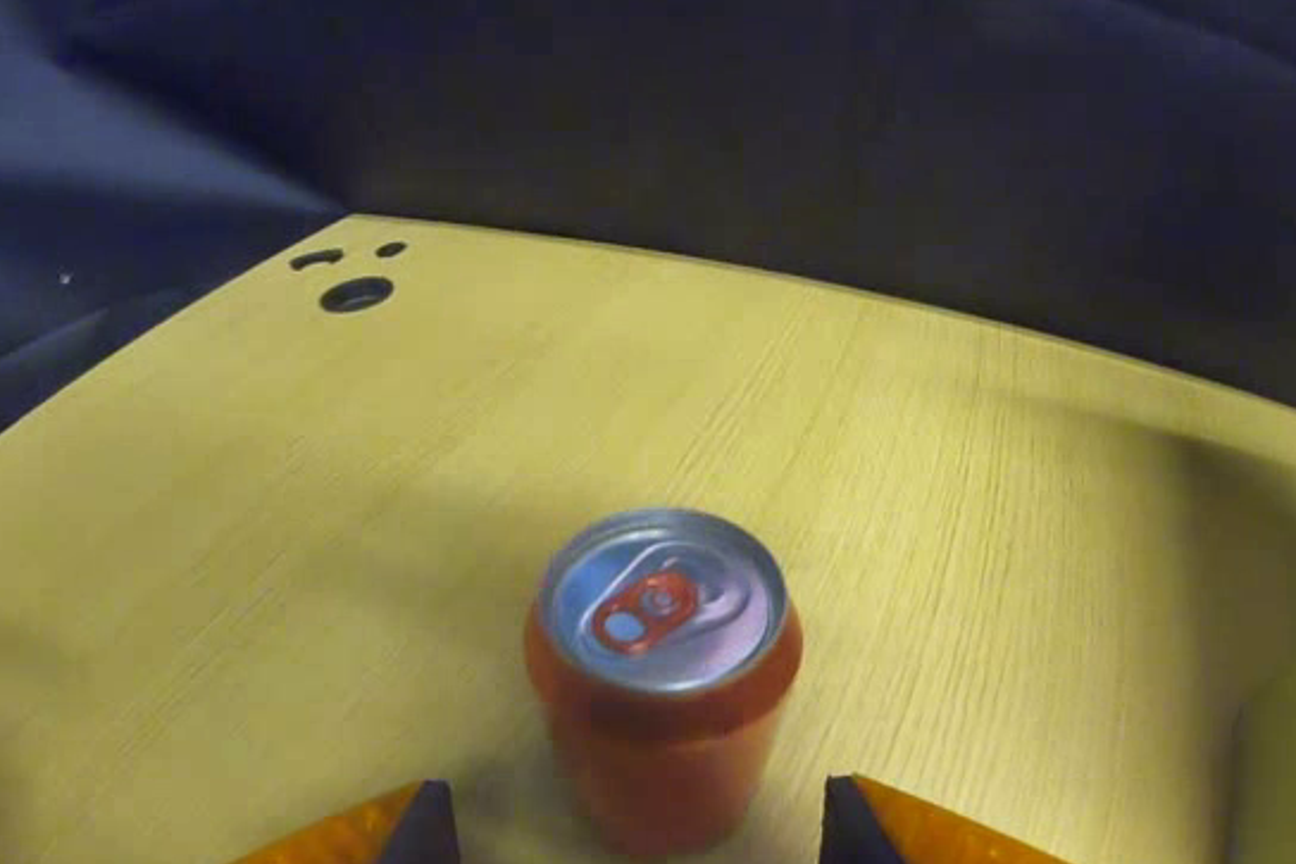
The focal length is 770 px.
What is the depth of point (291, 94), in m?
0.489
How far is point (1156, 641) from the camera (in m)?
0.256
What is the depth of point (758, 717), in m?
0.148
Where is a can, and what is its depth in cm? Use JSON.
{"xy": [665, 624], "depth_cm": 14.9}
